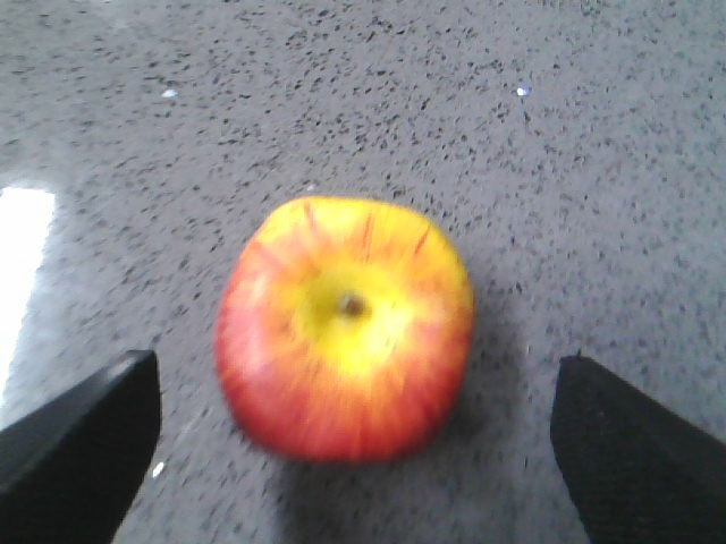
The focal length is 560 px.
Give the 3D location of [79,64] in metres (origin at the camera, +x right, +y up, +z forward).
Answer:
(-0.107, 0.072, 0.214)

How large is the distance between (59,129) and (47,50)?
1.35 inches

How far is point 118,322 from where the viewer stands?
19.0cm

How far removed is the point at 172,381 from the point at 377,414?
88mm

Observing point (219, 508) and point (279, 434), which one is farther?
point (219, 508)

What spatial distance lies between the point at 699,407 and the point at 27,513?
21.0 cm

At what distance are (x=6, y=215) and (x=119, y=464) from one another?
139 millimetres

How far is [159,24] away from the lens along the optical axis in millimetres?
222

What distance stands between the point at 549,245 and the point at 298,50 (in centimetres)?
12.5

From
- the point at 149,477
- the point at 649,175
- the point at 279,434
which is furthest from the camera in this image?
the point at 649,175

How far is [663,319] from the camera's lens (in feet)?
0.689

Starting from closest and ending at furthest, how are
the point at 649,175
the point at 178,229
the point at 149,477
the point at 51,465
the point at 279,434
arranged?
the point at 51,465
the point at 279,434
the point at 149,477
the point at 178,229
the point at 649,175

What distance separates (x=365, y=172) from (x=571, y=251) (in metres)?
0.083

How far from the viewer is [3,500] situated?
65 mm

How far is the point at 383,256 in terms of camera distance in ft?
0.458

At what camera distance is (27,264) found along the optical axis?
193mm

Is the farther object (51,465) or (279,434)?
(279,434)

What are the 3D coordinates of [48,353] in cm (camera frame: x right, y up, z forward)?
(-10.3, -3.3, 18.6)

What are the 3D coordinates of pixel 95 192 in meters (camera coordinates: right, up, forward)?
(-0.095, 0.022, 0.202)

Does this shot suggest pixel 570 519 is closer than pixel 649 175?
Yes

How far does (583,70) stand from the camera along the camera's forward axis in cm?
23.5

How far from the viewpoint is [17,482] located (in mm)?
68

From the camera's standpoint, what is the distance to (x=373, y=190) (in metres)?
0.212
